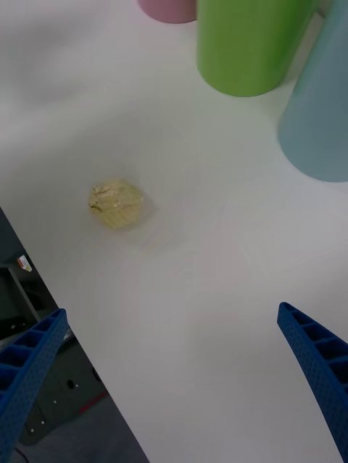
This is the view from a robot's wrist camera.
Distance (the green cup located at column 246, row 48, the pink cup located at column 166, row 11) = 19.6cm
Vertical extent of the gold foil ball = 6.1cm
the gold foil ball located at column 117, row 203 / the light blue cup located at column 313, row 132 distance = 24.6cm
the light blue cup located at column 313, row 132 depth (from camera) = 33.0cm
